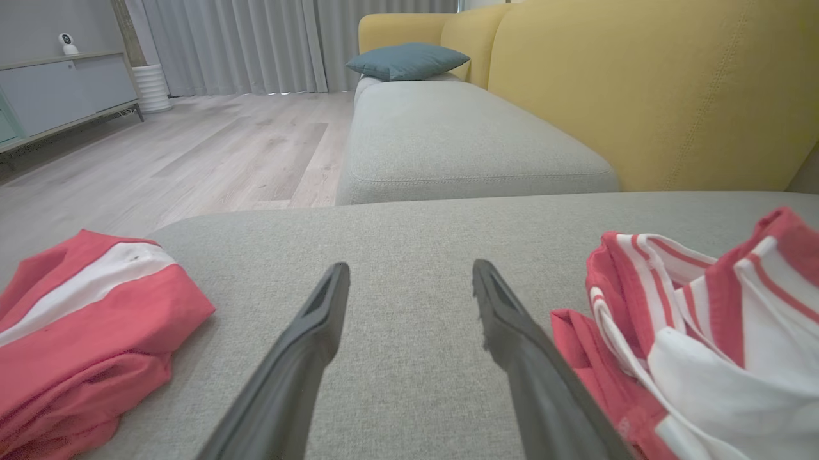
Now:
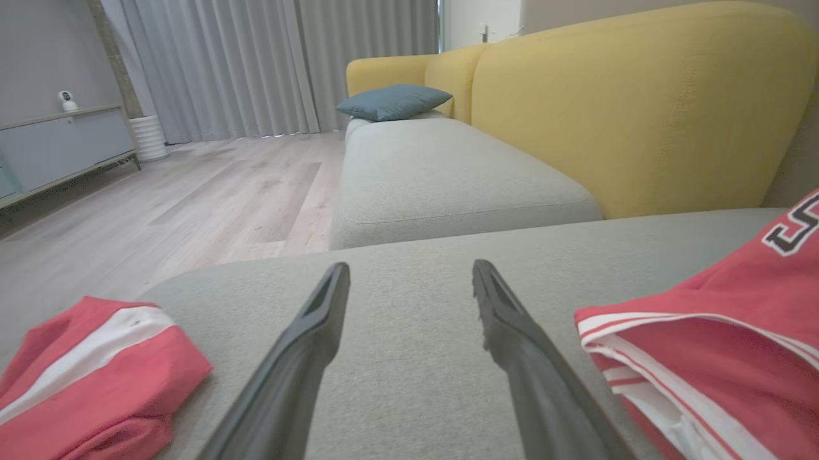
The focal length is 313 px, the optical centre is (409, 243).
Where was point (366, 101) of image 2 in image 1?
[379, 59]
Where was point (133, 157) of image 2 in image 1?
[135, 108]
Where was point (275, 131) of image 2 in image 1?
[281, 89]
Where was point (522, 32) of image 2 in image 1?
out of view
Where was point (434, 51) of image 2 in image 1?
[452, 10]
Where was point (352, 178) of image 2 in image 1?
[362, 136]
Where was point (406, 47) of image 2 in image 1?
[423, 4]
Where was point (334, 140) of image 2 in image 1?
[342, 101]
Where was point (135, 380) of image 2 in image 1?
[133, 315]
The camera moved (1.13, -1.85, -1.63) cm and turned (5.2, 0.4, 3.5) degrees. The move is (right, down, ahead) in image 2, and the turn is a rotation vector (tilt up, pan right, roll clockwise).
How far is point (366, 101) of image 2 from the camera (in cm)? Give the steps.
In image 1: (379, 59)
Lens distortion: small
With the camera's turn undone = (379, 59) rotated by (-5.2, -0.4, -3.5) degrees = (368, 97)
Disparity in y = 97 - 101 = -4 px, too small to triangulate
Depth: about 161.7 cm
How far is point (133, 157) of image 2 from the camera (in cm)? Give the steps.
In image 1: (135, 108)
Lens distortion: too large to triangulate
Depth: about 239.5 cm
